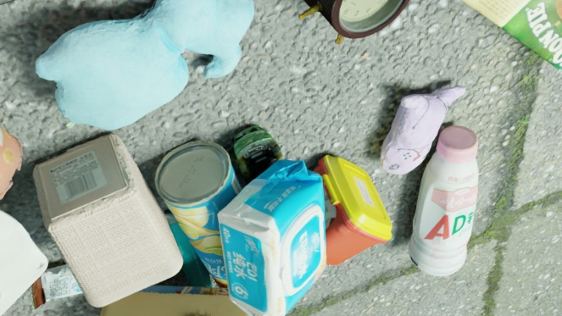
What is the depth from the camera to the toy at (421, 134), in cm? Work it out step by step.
Edge pixels: (446, 85), (392, 174)
Actual span across the view ≈ 10.3 cm
Span in the image = √((446 − 392)² + (174 − 85)²) = 104 px
Focal length ≈ 780 px
Distance = focal length × actual span / span in the image = 780 × 10.3 / 104 = 77.3 cm
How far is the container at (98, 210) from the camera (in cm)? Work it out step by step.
Edge pixels: (69, 149), (140, 291)
Actual span across the view ≈ 13.5 cm
Span in the image = √((140 − 69)² + (291 − 149)²) = 159 px
Distance = focal length × actual span / span in the image = 780 × 13.5 / 159 = 66.2 cm
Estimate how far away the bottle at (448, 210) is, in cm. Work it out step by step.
Edge pixels: (460, 126), (433, 276)
Actual span across the view ≈ 17.0 cm
Span in the image = √((460 − 433)² + (276 − 126)²) = 152 px
Distance = focal length × actual span / span in the image = 780 × 17.0 / 152 = 87.2 cm
